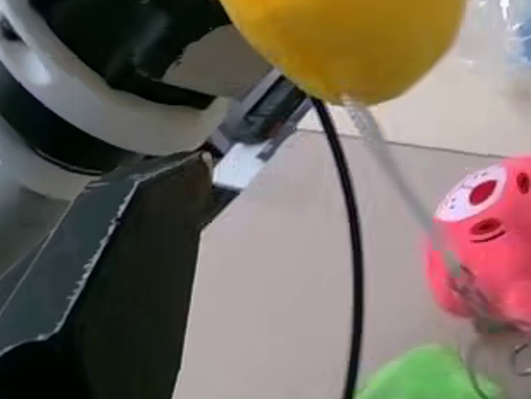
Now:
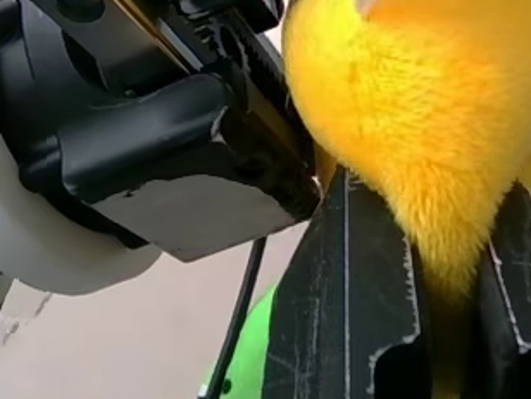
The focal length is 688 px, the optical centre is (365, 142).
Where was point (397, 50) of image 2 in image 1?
moved
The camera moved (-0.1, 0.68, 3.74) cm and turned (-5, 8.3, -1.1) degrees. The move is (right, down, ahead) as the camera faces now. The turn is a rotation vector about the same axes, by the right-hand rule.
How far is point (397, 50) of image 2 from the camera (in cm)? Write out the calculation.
In image 1: it moved, so can't triangulate
Estimated depth ≈ 8.1 cm
